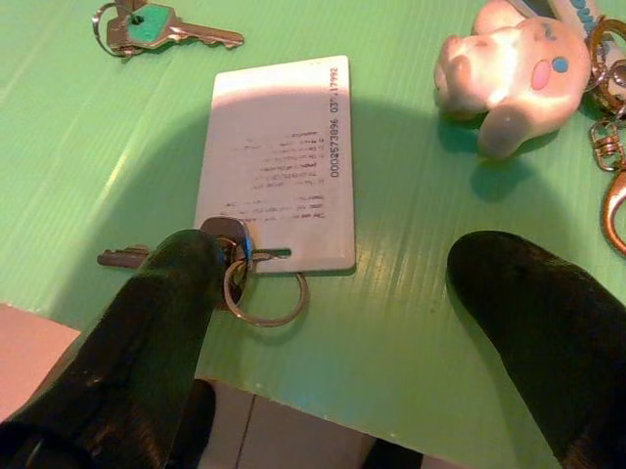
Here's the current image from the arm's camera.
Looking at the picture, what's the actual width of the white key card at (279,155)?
4.8 cm
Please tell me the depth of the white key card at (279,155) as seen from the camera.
12.3 cm
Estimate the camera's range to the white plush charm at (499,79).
10.4 cm
